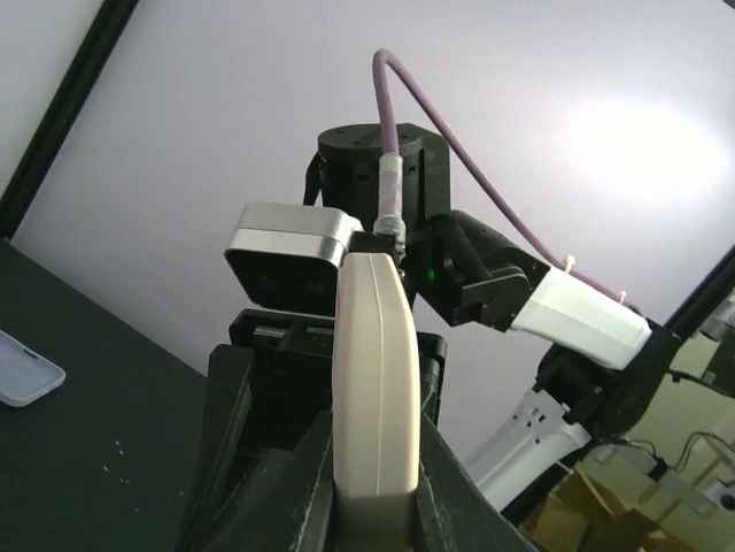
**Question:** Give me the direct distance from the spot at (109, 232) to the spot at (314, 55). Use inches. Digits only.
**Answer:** 17.9

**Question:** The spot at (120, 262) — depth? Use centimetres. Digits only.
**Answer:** 77.9

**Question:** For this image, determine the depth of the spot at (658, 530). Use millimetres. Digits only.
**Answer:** 2886

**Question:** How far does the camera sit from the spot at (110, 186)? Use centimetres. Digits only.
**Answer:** 75.7

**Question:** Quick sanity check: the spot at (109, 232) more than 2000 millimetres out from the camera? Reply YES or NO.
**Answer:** NO

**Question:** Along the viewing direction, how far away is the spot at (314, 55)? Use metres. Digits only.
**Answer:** 0.703

